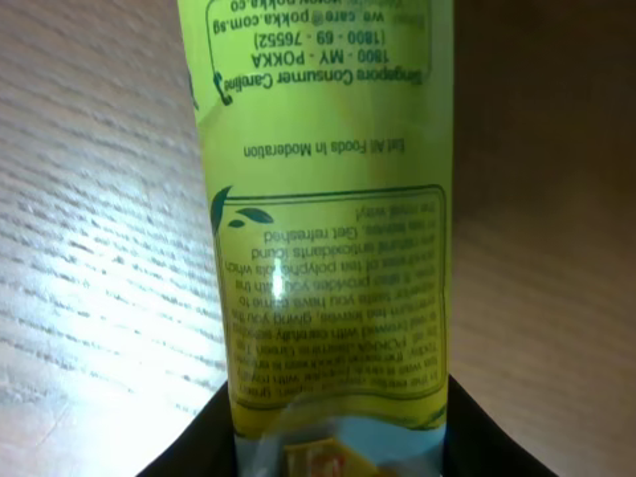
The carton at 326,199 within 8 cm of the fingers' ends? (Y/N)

Y

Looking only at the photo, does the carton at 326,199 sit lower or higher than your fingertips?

higher

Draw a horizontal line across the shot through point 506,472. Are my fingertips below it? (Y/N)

N

